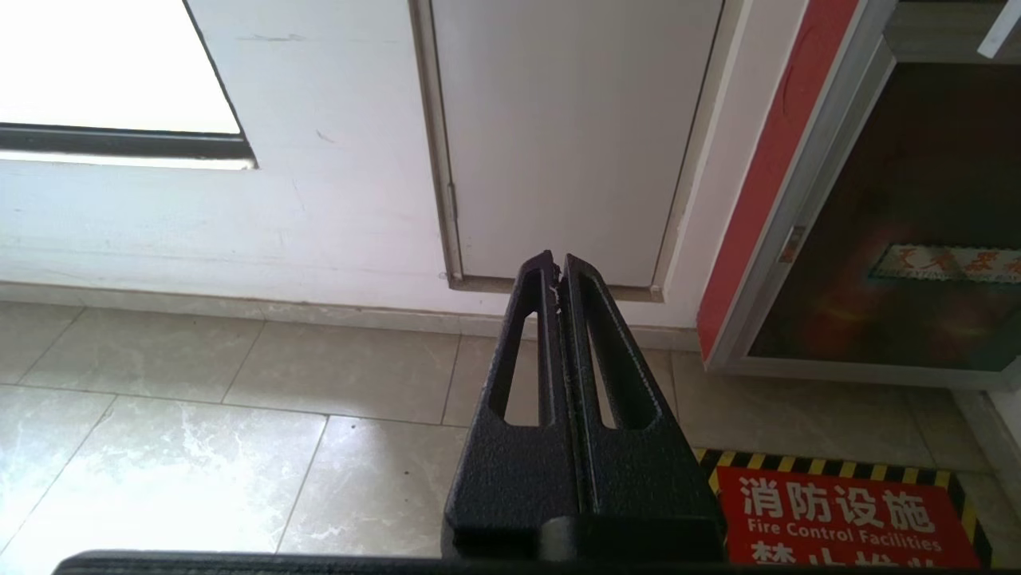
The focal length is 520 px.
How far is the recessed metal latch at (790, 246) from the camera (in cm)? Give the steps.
Physical size ≈ 7.8 cm
Endpoints: (784, 263), (800, 225)
Apparent size = √((800 - 784)² + (263 - 225)²) = 41 px
Depth = focal length · physical size / apparent size = 520 · 7.8 / 41 = 98.9 cm
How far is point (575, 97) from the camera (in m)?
1.009
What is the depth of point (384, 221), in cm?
124.5
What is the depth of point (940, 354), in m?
1.120
